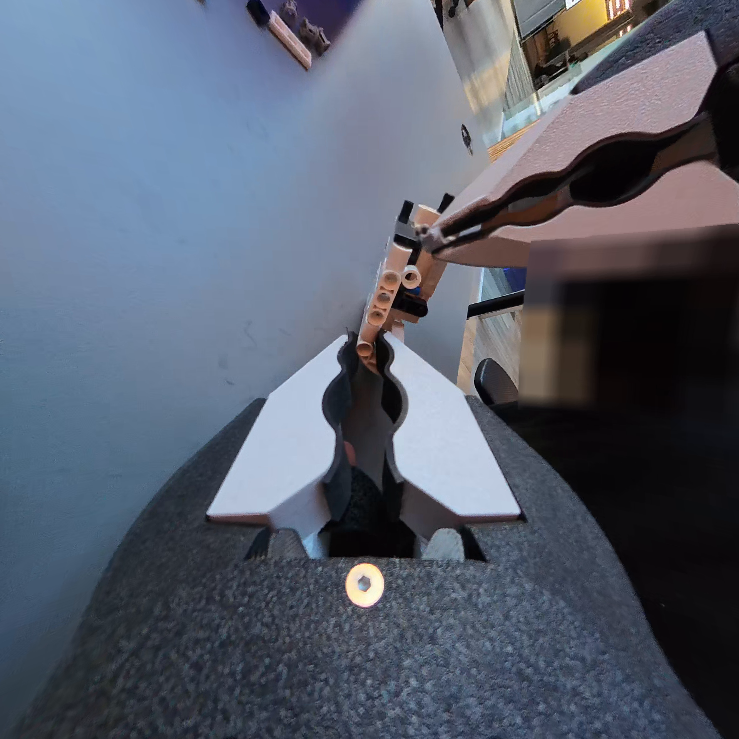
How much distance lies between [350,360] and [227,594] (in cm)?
8.5

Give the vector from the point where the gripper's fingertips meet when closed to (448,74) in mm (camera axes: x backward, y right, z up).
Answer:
(-204, 91, 324)

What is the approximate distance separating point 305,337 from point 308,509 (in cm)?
8.8

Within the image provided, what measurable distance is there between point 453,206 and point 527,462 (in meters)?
0.101

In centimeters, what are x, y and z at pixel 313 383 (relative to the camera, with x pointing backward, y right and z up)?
(-10.2, -1.8, -0.5)

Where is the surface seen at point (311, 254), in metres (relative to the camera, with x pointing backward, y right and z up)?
(-0.151, -0.028, 0.056)

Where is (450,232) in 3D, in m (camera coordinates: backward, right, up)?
(-0.129, 0.034, 0.057)

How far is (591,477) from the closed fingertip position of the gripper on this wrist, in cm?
22.4

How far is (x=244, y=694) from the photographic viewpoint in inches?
1.55

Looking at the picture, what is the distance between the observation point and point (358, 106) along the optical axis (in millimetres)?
202

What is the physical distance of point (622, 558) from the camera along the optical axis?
21.7cm

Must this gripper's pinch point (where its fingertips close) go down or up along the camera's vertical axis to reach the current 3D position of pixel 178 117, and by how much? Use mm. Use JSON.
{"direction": "up", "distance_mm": 76}

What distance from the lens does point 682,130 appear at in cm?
10.4

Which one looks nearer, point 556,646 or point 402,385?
point 556,646

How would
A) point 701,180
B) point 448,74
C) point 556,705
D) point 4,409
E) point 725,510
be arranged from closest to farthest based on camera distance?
point 556,705 < point 4,409 < point 701,180 < point 725,510 < point 448,74

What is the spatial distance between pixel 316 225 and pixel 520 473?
5.63 inches

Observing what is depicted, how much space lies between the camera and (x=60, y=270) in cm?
8.2

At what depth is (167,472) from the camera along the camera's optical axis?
94mm

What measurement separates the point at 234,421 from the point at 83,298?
0.053 metres

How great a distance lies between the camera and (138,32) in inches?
4.12

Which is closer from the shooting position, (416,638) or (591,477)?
(416,638)

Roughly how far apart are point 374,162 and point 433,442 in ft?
0.665

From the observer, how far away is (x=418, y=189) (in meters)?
0.252

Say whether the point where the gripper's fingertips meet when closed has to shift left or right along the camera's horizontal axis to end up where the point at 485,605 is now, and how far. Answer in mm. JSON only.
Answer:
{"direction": "right", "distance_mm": 18}

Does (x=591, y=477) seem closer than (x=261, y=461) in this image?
No

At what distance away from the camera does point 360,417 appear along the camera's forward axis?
6.40 inches

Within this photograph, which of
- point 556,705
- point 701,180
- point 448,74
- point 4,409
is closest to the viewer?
point 556,705
